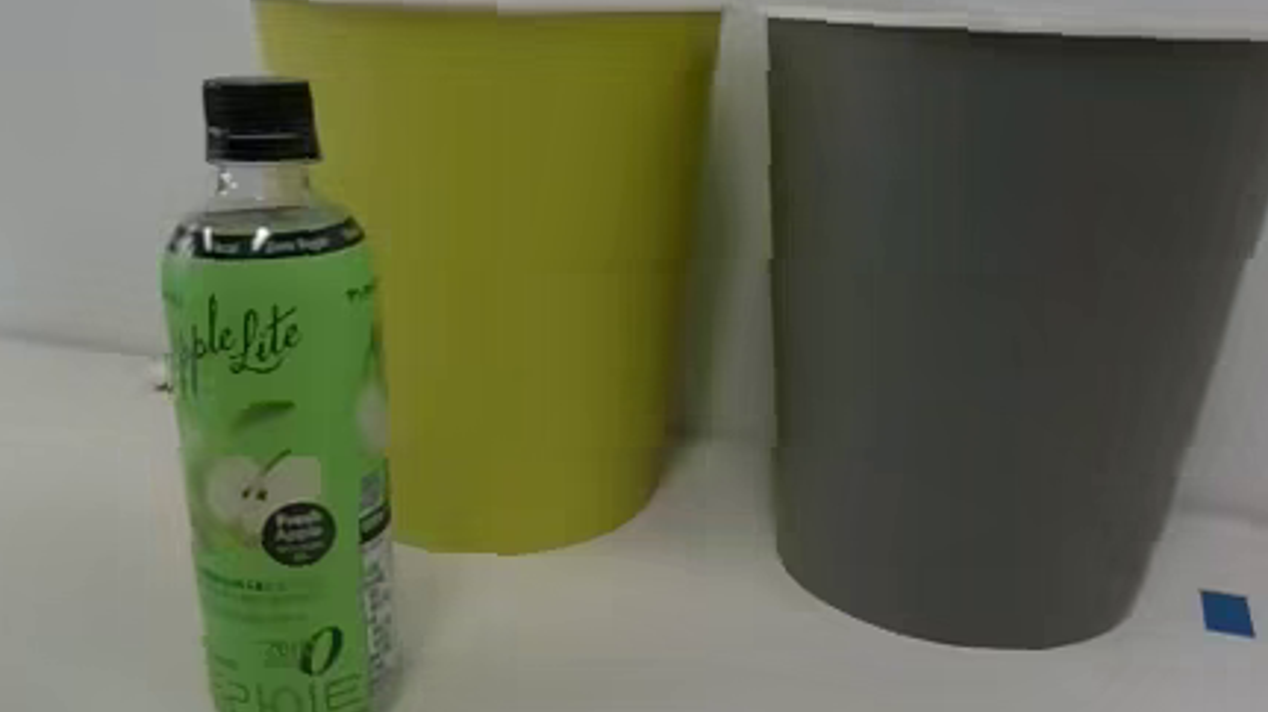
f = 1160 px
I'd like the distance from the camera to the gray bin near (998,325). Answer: 39.1 cm.
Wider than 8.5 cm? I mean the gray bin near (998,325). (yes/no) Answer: yes
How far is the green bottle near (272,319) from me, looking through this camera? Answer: It's 31.9 cm away.
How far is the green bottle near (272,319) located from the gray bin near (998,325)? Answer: I get 23.5 cm.
